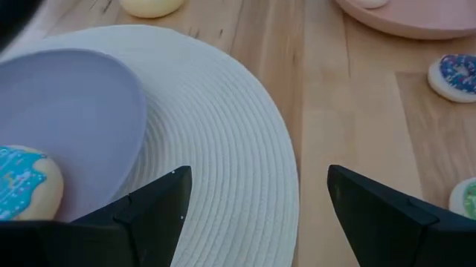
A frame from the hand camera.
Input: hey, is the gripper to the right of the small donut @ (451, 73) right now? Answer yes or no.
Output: no
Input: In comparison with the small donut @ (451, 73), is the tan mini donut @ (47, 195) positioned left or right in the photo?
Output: left
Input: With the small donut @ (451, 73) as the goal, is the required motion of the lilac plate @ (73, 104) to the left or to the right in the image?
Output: right
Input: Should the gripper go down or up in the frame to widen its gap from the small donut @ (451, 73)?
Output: down
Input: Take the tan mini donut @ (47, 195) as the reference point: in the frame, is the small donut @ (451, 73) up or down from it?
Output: up
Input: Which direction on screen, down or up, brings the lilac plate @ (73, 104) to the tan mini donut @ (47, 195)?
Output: down
